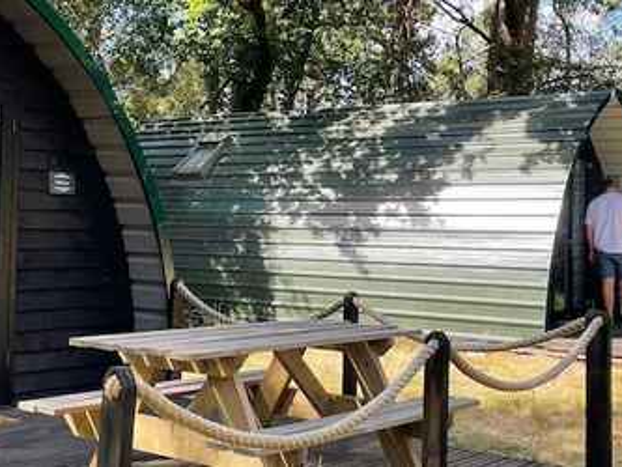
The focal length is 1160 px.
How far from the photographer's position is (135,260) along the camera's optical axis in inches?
304

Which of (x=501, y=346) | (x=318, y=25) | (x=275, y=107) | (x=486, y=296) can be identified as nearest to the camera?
(x=501, y=346)

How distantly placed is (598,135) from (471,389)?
180 inches

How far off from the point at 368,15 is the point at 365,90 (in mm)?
1724

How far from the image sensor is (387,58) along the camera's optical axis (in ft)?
64.6

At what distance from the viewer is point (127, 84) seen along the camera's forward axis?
25.3m

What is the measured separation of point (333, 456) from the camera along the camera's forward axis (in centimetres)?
611

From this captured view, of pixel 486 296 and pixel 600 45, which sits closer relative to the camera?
pixel 486 296

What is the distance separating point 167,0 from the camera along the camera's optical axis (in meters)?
18.1

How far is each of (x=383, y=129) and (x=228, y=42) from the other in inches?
219

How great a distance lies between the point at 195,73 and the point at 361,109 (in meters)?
9.99

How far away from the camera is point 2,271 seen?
23.7 feet

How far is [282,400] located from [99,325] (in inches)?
88.3

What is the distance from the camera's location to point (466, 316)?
1119cm

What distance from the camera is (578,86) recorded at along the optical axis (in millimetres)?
19184

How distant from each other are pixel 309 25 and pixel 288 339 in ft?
44.9

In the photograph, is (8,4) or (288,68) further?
(288,68)

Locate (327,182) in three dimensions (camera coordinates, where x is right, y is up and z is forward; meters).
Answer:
(0.18, 0.56, 12.61)

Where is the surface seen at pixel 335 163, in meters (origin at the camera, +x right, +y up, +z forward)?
(0.27, 0.77, 12.73)

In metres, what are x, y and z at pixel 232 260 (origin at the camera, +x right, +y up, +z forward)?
(-0.87, -0.30, 13.01)

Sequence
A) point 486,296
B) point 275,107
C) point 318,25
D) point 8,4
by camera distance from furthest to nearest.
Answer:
point 275,107 > point 318,25 > point 486,296 > point 8,4

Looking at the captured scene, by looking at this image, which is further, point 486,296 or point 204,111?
point 204,111

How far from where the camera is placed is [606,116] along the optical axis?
1214 cm
